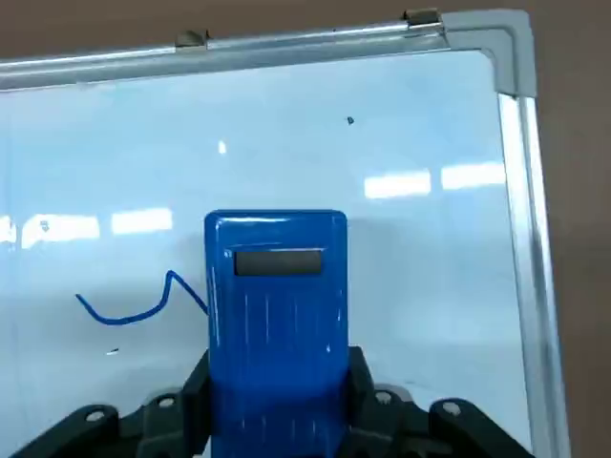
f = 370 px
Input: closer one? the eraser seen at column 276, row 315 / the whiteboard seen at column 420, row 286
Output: the eraser
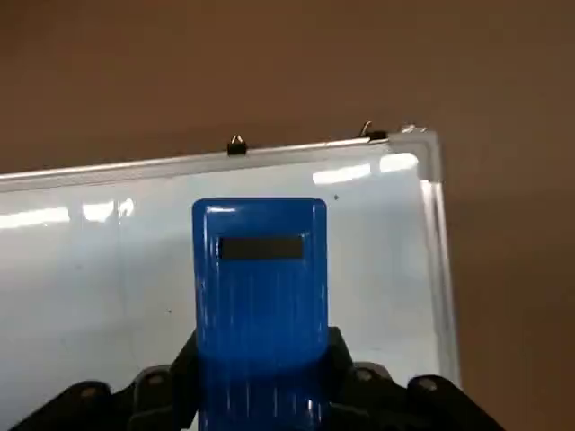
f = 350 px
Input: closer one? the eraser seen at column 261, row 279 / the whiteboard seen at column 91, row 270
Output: the eraser
